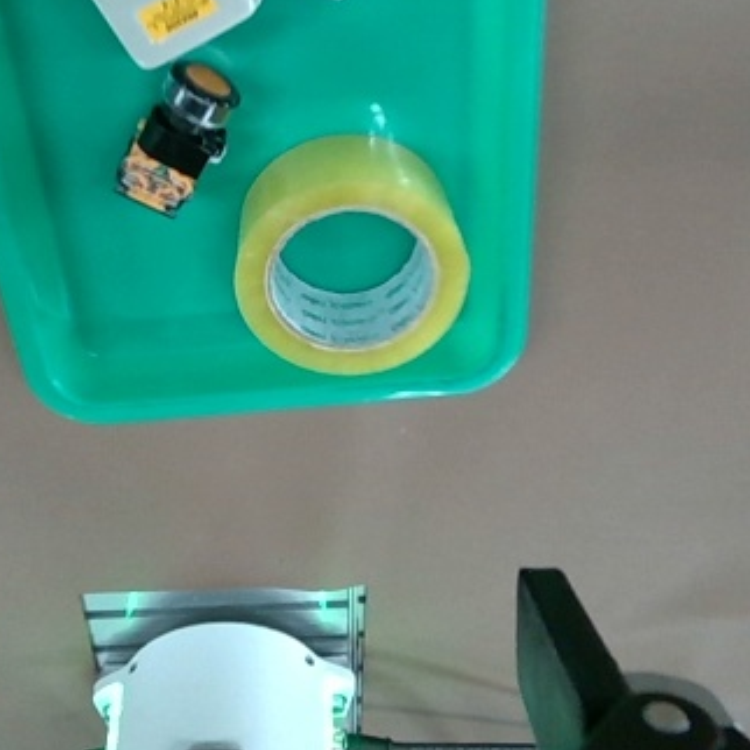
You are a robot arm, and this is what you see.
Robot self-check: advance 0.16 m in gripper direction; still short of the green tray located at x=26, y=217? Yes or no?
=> yes
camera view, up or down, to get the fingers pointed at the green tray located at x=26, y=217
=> up
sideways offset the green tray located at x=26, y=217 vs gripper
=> left by 0.13 m
